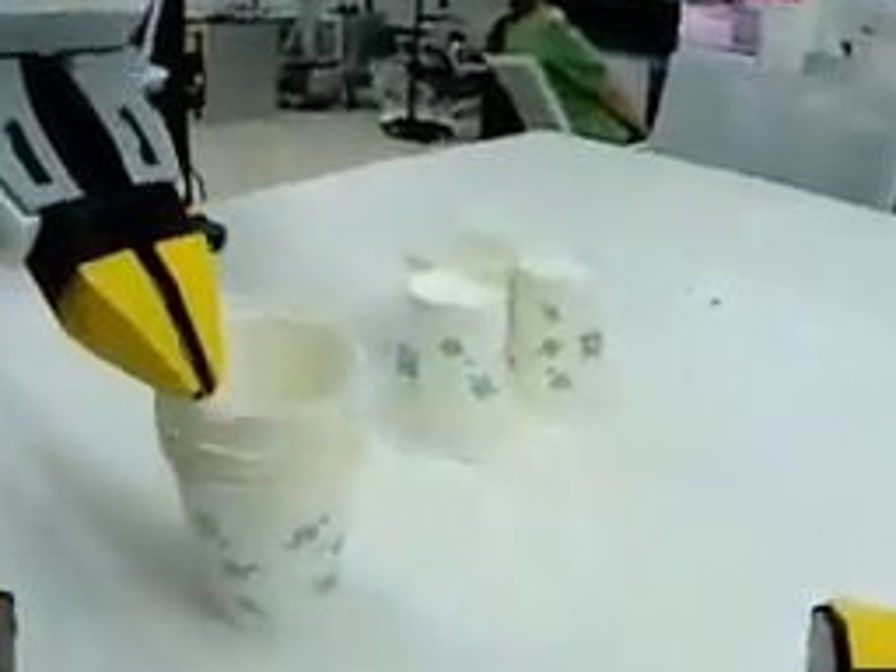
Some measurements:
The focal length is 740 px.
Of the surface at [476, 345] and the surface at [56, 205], the surface at [476, 345] is lower.
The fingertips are 13.4 cm off the table.
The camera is 22.7 cm above the table.
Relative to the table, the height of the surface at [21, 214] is 16.8 cm.
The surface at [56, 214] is 16.7 cm above the table.
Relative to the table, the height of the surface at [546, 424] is 0.0 cm.
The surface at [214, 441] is 9.8 cm above the table.
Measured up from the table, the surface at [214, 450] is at 9.5 cm.
